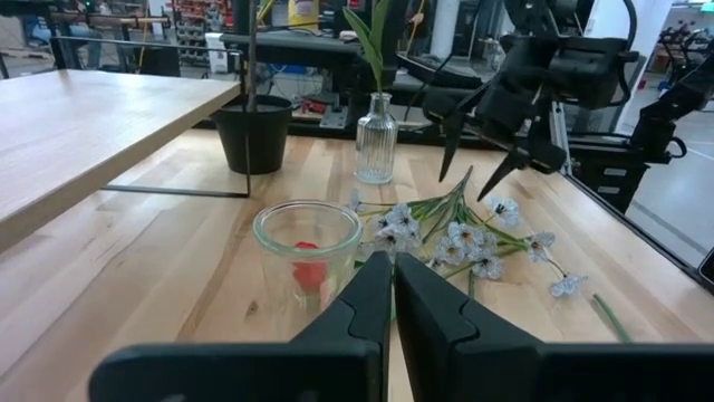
> Of the two ends of the x-interval covering the flower at pixel [541, 240] and the vase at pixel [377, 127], which, left or right, is set by the vase?
Left
> If the camera panned right, would the flower at pixel [541, 240]'s distance from the centre of the view grow?
No
> With image rows numbered from the top starting at zero, is the row number of the flower at pixel [541, 240] smaller than that of the vase?
No
